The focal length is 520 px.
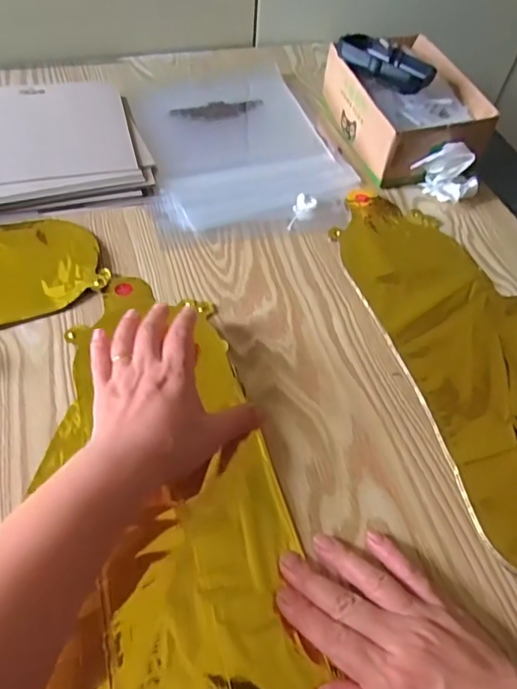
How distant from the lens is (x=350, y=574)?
1.062 ft

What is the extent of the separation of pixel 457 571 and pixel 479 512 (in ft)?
0.149

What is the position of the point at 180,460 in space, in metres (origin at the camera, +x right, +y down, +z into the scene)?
(-0.049, 0.073, 0.326)

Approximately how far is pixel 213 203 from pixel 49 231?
16.6cm

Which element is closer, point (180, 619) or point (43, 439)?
point (180, 619)

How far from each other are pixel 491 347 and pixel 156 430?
0.301 meters

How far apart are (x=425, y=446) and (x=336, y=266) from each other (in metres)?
0.194

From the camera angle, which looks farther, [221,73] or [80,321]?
[221,73]

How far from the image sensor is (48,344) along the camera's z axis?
0.430 metres

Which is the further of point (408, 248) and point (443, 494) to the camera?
point (408, 248)

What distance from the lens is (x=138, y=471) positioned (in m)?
0.305

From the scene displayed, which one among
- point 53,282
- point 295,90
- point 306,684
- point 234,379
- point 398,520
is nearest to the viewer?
point 306,684

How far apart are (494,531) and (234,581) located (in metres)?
0.182

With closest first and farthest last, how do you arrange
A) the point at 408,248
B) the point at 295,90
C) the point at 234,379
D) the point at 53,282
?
the point at 234,379 < the point at 53,282 < the point at 408,248 < the point at 295,90

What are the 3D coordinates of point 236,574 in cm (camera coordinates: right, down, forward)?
(-1.4, 14.8, 33.2)

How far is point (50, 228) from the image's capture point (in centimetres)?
50.7

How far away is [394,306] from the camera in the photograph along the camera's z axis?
0.471m

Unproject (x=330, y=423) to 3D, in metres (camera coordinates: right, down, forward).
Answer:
(0.056, 0.061, 0.401)

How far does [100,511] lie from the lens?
0.283 meters

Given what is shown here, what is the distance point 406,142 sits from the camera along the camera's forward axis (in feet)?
1.753

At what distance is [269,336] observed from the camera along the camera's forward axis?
44.7cm

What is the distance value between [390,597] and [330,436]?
0.393 ft

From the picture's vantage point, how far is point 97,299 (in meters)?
0.457
